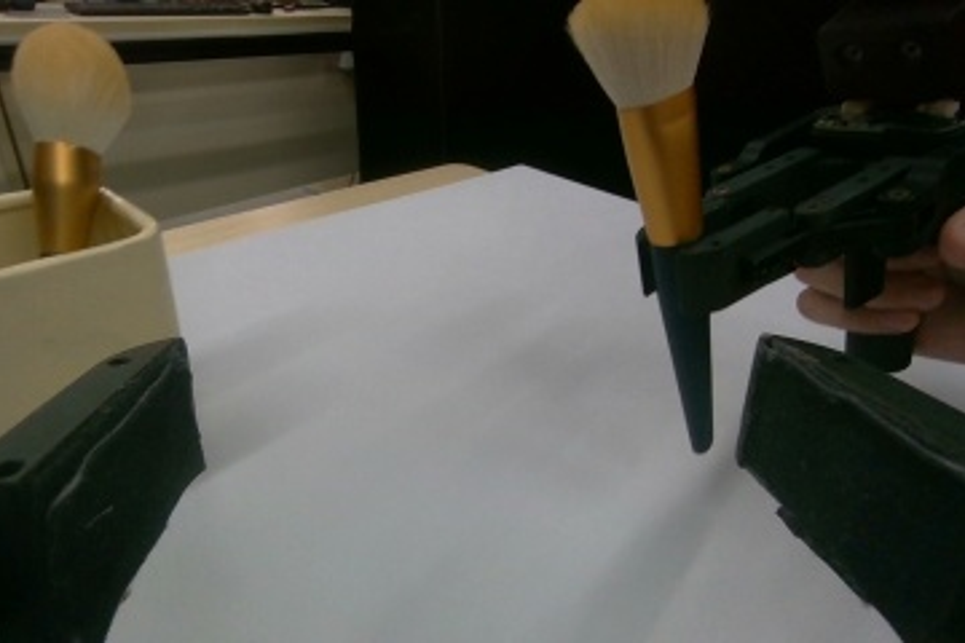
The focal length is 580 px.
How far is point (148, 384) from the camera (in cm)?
7.8
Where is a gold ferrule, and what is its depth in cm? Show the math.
Location: (658, 127)
Opposite edges: (657, 102), (667, 244)
Span in pixels = sqrt((667 - 657)^2 + (244 - 102)^2) = 142 px
Actual span: about 4.4 cm
Depth = focal length * actual span / span in pixels = 580 * 4.4 / 142 = 18.0 cm
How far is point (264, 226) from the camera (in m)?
0.554
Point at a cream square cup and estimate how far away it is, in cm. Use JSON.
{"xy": [30, 314], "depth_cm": 19.8}
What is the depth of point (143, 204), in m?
1.521
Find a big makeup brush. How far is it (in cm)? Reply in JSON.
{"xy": [639, 36], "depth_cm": 15.1}
